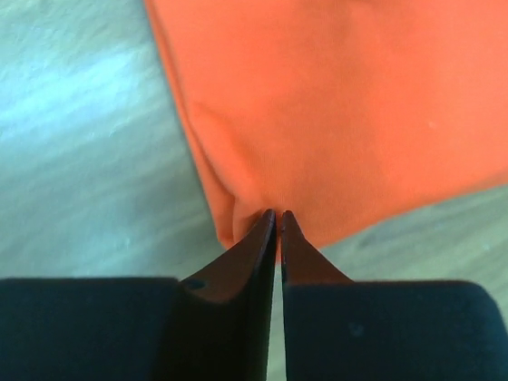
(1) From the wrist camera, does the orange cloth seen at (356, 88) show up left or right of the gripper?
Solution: right
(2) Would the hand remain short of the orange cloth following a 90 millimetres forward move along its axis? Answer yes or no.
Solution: no
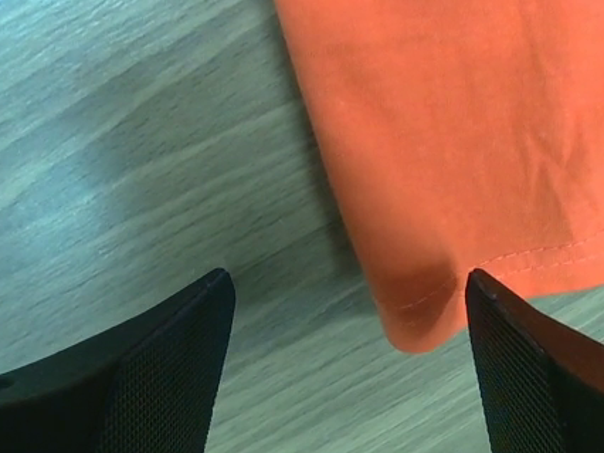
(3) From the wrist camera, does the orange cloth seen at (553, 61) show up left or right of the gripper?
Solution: right
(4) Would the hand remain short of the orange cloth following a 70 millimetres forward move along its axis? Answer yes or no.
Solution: no
